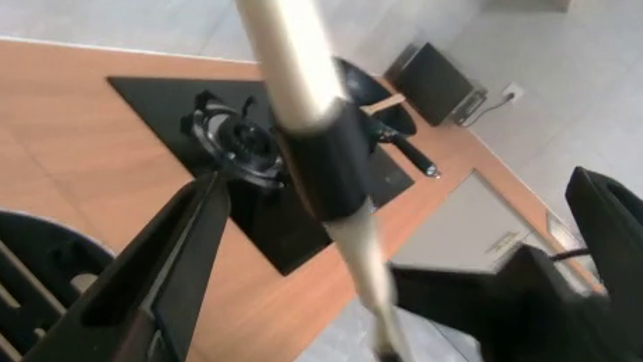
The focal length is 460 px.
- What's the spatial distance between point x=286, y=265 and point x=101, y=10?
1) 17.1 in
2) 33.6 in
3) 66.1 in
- 1)
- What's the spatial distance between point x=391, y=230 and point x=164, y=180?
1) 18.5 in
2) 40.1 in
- 1)
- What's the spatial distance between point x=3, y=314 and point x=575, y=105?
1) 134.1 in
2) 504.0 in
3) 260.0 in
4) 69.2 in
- 4)
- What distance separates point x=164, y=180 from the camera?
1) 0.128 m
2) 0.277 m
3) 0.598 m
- 3)
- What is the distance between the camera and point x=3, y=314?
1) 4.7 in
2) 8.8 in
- 2)
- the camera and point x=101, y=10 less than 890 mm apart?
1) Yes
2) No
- 1)
